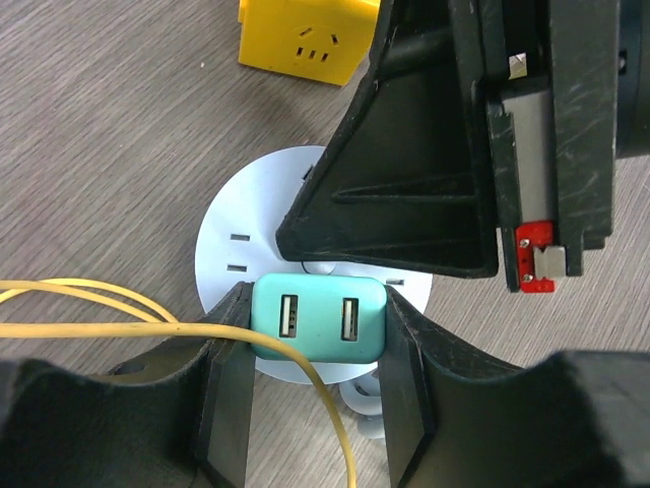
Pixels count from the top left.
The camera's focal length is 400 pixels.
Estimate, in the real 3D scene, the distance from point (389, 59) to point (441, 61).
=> As the crow flies, point (389, 59) to point (441, 61) is 1.2 cm.
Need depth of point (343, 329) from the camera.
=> The distance from the camera to point (343, 329) comes out to 11.7 cm.
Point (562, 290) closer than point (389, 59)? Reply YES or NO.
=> NO
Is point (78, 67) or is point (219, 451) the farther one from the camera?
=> From the camera's viewpoint, the farther of point (78, 67) and point (219, 451) is point (78, 67).
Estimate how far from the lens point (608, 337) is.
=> The camera sees point (608, 337) at a depth of 24.9 cm.
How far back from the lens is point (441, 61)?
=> The distance from the camera to point (441, 61) comes out to 9.6 cm.
